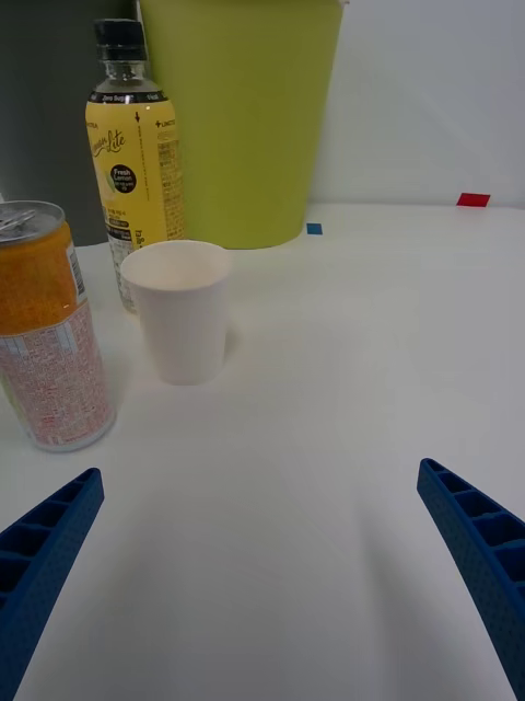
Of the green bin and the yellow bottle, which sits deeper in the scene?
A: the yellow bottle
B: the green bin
B
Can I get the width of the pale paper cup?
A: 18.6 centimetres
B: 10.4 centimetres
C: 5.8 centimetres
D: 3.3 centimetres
C
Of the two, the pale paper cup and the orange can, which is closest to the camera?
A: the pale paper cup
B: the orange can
B
